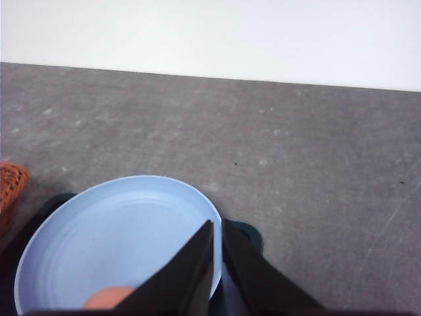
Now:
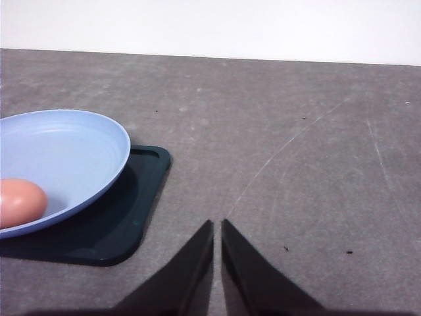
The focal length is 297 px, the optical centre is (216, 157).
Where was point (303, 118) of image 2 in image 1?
[401, 182]
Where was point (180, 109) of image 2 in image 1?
[260, 162]
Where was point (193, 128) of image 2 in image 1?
[277, 192]
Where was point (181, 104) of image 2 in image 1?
[260, 154]
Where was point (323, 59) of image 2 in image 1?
[412, 88]
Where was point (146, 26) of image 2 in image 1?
[216, 49]
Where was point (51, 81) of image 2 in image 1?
[126, 116]
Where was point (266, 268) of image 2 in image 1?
on the gripper
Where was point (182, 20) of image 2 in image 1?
[255, 44]
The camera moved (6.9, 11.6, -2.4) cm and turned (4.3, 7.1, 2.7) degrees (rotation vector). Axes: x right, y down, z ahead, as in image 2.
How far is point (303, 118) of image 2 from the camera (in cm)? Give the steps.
Match in image 1: (401, 182)
Lens distortion: small
Without the rotation = (401, 182) rotated by (-4.3, -7.1, -2.7) degrees = (356, 195)
Shift in y = 195 - 118 = 77 px
Pixels from centre = 195 - 157 = 38 px
Depth = (focal length × move down - pixels from centre × move ahead) / shift = (297 × 11.6 - 38 × (-2.4)) / 77 = (3445.2 - (-91.2)) / 77 = 3536.4 / 77 = 45.9 cm
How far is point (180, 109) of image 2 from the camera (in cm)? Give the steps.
Match in image 1: (260, 162)
Lens distortion: small
Without the rotation = (260, 162) rotated by (-4.3, -7.1, -2.7) degrees = (224, 183)
Shift in y = 183 - 109 = 74 px
Pixels from centre = 183 - 157 = 26 px
Depth = (focal length × move down - pixels from centre × move ahead) / shift = (297 × 11.6 - 26 × (-2.4)) / 74 = (3445.2 - (-62.4)) / 74 = 3507.6 / 74 = 47.4 cm
